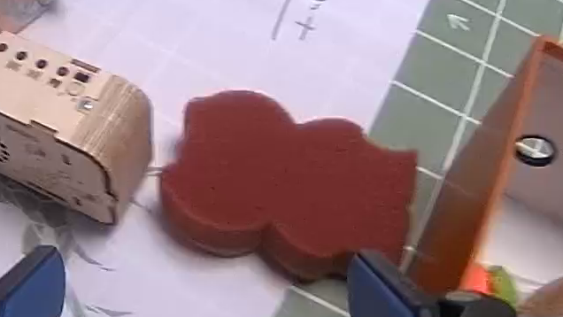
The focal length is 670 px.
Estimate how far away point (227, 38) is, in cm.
39.0
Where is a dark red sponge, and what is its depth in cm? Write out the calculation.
Position in the image: (304, 196)
Edges: (177, 156), (407, 226)
Apparent size = √((407 − 177)² + (226 − 156)²) = 240 px
Physical size ≈ 11.2 cm
Distance = focal length × physical size / apparent size = 670 × 11.2 / 240 = 31.3 cm
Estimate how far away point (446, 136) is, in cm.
36.0
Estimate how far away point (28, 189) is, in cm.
32.3
